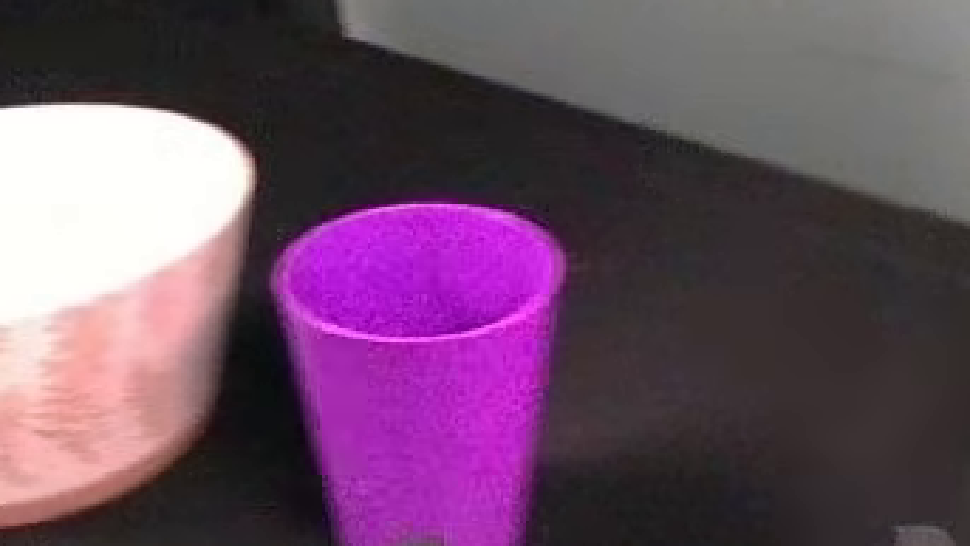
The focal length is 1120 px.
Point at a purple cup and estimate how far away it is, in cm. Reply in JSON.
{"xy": [414, 306], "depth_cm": 29.6}
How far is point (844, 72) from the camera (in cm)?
80.8
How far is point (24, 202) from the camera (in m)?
0.354
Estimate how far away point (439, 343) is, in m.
0.233
